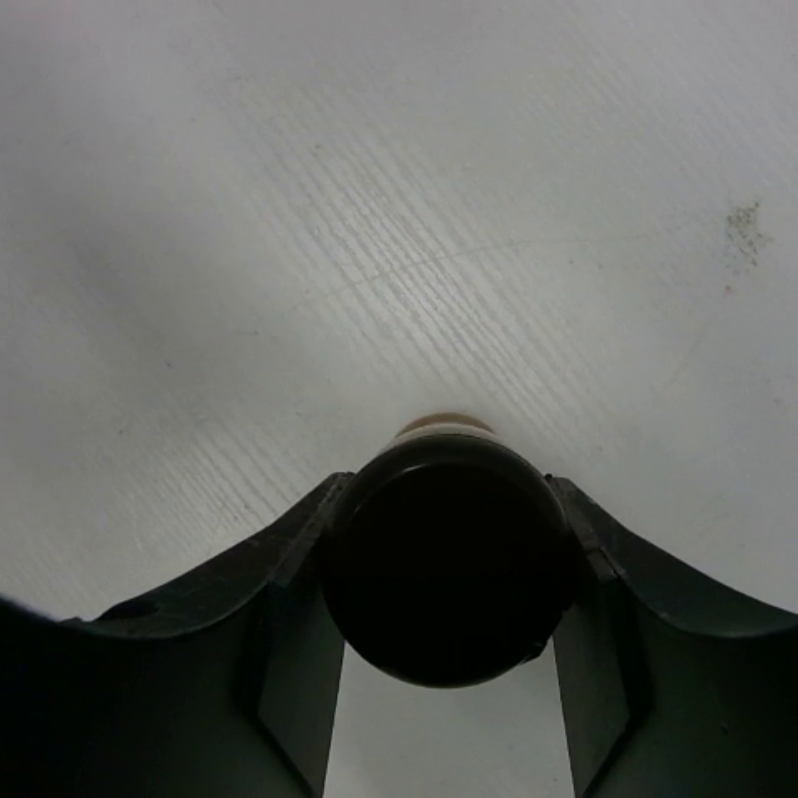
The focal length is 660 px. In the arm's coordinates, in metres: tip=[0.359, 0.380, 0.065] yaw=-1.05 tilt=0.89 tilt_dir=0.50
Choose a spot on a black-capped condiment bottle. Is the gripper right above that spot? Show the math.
Black-capped condiment bottle: pixel (444, 557)
Going straight down, the gripper lands at: (448, 488)
Error right in the image: about 0.000 m
Error up in the image: about -0.007 m
Image right, in the arm's axes = (cos(yaw), sin(yaw)) = (cos(-1.05), sin(-1.05)) = (0.498, -0.867)
Image up, in the arm's axes = (-sin(yaw), cos(yaw)) = (0.867, 0.498)
Move = error right * image right + error up * image up = 0.000 * (0.498, -0.867) + (-0.007) * (0.867, 0.498) = (-0.006, -0.003) m
Target = tip + move = (0.359, 0.380) + (-0.006, -0.003) = (0.353, 0.377) m
Distance to move = sqrt((-0.006)^2 + (-0.003)^2) = 0.007 m
Lined up (within 0.02 m)? 0.007 < 0.02, so yes
